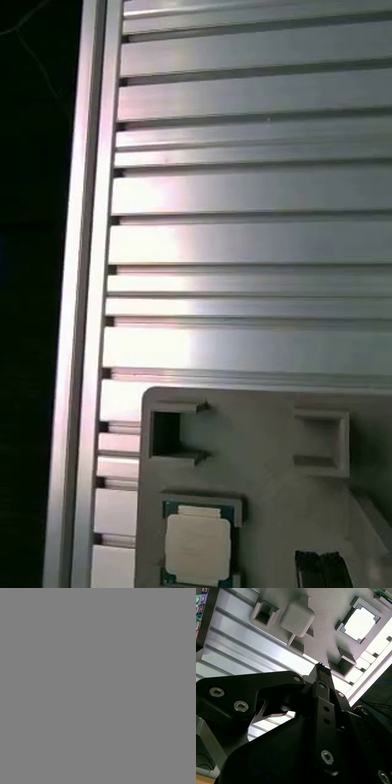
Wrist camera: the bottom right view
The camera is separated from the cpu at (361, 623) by 28.2cm.
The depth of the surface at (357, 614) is 27.5cm.
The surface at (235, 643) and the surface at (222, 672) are 7.8cm apart.
